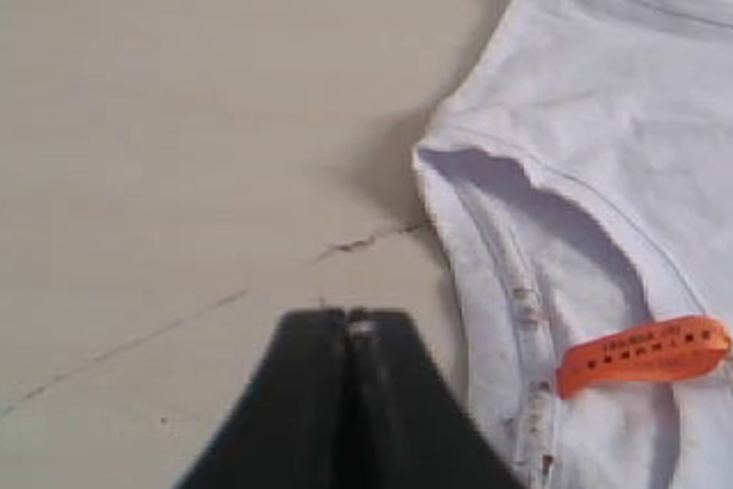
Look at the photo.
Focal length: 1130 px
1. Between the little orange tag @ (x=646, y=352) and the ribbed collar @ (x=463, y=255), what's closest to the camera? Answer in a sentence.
Between the little orange tag @ (x=646, y=352) and the ribbed collar @ (x=463, y=255), the one closer to the camera is the little orange tag.
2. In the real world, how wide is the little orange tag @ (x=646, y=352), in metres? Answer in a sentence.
A gripper closing on the little orange tag @ (x=646, y=352) needs an opening of about 0.015 m.
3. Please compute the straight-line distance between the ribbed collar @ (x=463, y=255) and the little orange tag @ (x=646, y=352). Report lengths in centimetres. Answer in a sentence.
The actual distance between the ribbed collar @ (x=463, y=255) and the little orange tag @ (x=646, y=352) is close to 7.5 cm.
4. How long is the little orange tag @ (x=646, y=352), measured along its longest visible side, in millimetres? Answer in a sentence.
Lengthwise, the little orange tag @ (x=646, y=352) comes in at around 50 mm.
